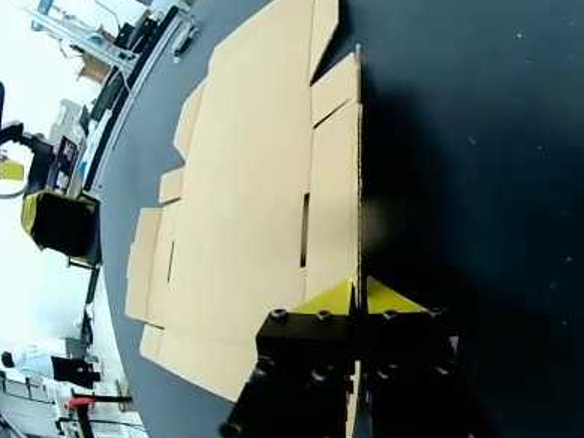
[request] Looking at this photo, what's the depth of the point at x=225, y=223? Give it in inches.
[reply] 9 in
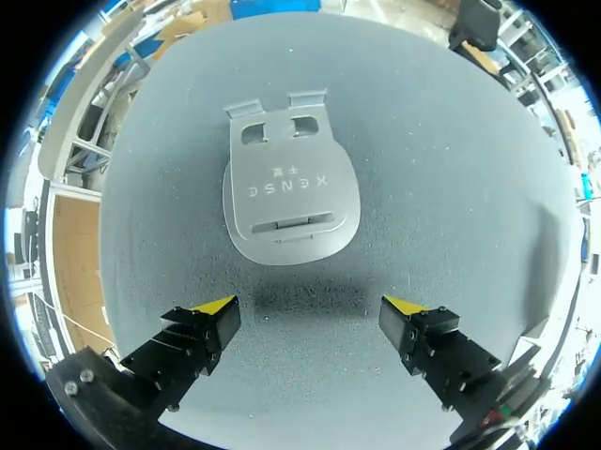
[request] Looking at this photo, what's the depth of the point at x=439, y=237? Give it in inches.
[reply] 5 in
